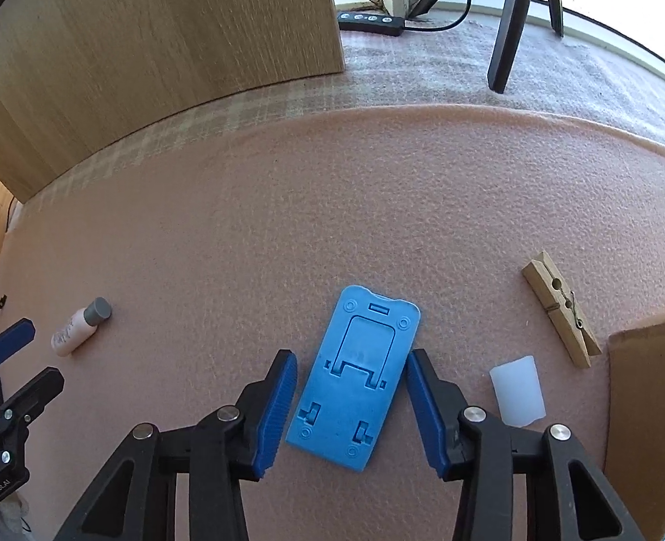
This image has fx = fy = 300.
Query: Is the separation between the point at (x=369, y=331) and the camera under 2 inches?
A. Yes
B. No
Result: B
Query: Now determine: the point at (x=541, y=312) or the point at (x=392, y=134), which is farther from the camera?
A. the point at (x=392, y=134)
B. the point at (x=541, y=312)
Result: A
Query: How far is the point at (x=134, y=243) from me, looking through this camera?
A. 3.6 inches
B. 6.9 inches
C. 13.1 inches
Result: B
